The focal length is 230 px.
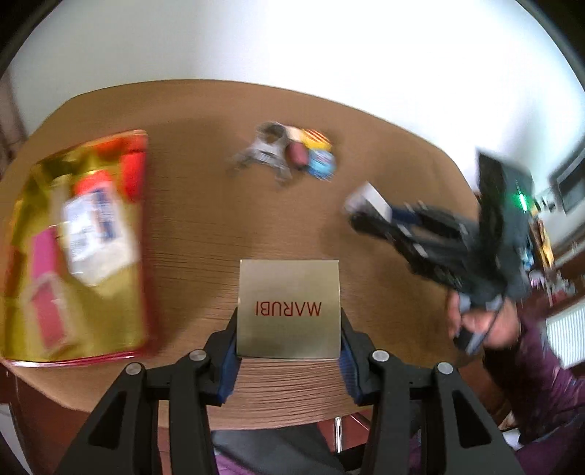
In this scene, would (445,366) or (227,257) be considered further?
(227,257)

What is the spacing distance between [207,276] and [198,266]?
0.013 metres

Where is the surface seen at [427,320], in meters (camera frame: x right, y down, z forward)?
(0.189, 0.097, 0.245)

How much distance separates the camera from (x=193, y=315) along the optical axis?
178mm

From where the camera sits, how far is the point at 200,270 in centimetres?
19.9

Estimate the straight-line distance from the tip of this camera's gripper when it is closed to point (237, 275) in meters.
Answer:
0.090

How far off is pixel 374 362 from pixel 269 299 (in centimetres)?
5.2

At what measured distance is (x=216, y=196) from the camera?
0.242 m

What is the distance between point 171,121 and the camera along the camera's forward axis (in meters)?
0.281

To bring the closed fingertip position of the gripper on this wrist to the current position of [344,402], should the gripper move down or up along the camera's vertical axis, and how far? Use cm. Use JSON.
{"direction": "down", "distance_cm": 11.4}

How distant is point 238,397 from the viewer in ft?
0.509

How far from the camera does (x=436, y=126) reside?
471 mm

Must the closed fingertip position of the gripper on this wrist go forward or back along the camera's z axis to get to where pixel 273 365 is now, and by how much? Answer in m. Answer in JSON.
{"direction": "forward", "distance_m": 0.047}

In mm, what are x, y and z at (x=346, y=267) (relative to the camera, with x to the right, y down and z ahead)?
(69, 21, 248)

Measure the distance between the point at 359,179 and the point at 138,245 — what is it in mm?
323

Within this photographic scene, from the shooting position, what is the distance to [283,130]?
1.017 feet

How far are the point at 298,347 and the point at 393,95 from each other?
1.968 feet

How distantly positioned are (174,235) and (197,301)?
0.236 feet

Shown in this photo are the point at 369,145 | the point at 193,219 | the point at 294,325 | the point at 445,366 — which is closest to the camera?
the point at 445,366

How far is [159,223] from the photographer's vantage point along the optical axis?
20.6 cm

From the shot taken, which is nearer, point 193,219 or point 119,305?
point 119,305

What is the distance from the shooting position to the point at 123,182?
197 millimetres

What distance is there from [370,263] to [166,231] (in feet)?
0.765

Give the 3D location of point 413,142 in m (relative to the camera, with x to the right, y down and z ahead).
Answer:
(0.365, -0.305, 0.514)

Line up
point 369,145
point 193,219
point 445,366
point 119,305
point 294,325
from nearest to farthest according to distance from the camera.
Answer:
point 445,366 → point 294,325 → point 119,305 → point 193,219 → point 369,145

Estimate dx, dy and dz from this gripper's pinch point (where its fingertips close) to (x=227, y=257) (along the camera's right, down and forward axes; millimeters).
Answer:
(-58, -27, 83)

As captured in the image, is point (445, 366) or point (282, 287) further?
point (282, 287)
